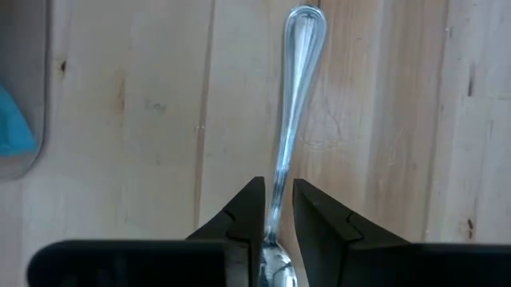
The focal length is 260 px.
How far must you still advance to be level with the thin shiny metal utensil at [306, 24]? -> 2.0 inches
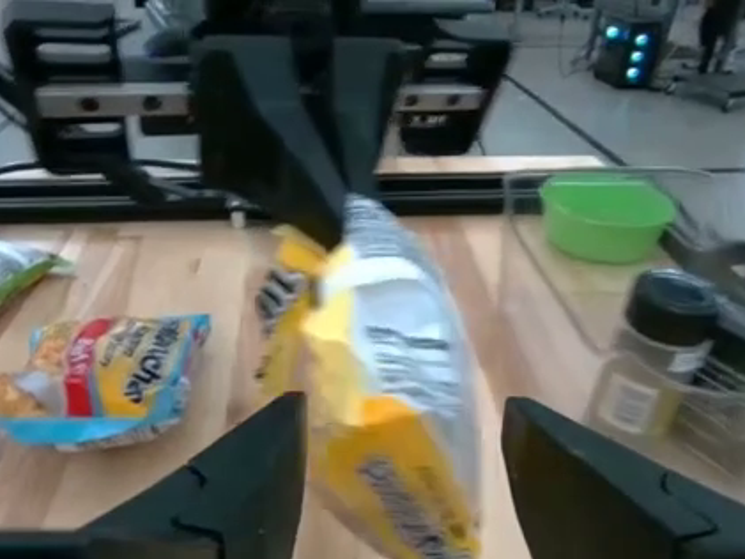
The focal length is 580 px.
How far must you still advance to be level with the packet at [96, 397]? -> 6.9 inches
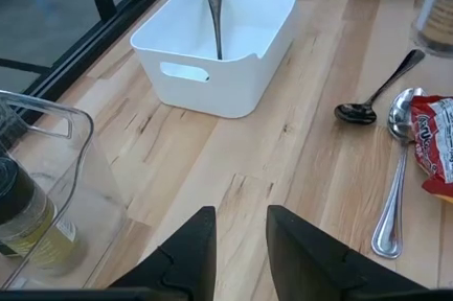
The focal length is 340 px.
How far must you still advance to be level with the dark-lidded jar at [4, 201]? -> 3.8 inches
